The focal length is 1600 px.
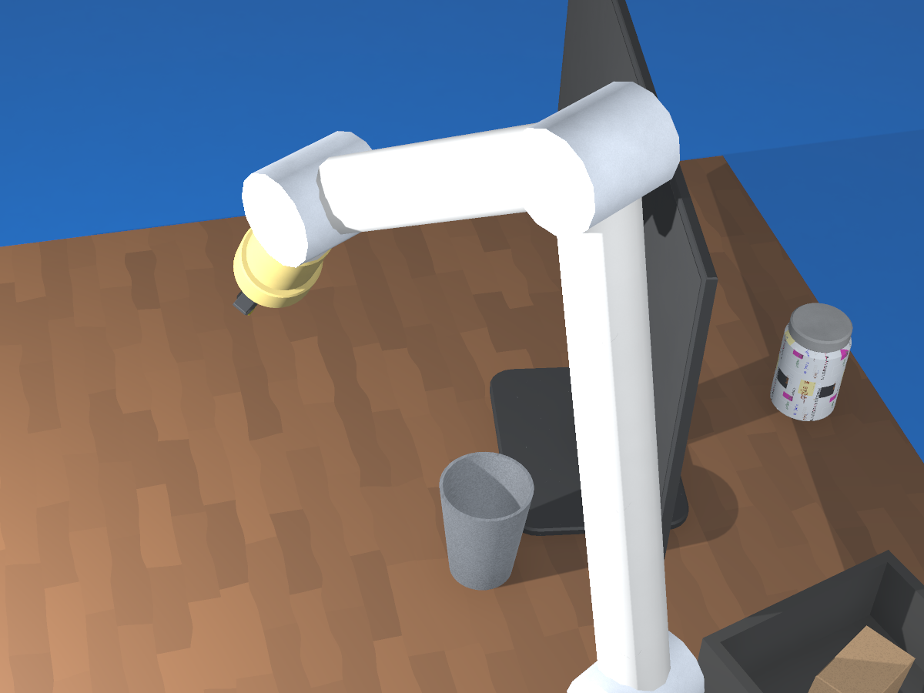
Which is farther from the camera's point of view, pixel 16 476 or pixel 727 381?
pixel 727 381

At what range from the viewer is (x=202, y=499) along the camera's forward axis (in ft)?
4.917

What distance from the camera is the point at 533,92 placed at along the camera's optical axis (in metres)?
3.638

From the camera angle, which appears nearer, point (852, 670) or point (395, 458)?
point (852, 670)

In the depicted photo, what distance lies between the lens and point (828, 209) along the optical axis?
10.994ft

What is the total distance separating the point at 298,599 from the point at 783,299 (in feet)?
2.160

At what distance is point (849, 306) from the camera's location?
311.9 centimetres

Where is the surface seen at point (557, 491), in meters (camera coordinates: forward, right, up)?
(1.511, 0.090, -0.137)

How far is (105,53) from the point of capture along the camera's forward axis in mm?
3686

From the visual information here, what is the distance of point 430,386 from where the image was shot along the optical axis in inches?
63.99

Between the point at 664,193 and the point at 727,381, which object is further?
the point at 727,381

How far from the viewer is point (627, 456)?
102.4 cm

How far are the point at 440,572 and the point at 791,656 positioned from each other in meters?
0.316

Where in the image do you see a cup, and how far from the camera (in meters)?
(485,497), 1.439 meters

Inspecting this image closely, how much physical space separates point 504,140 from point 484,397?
0.686 metres

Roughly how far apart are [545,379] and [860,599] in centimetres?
39.5

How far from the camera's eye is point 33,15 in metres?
3.799

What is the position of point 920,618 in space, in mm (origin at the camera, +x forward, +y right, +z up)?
(1361, 389, -231)
